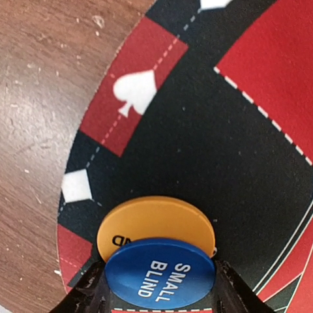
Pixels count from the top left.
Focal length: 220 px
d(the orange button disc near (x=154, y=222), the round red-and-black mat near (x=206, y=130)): 3.8 cm
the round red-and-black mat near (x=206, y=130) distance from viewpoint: 7.1 cm
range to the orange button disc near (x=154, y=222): 7.9 cm
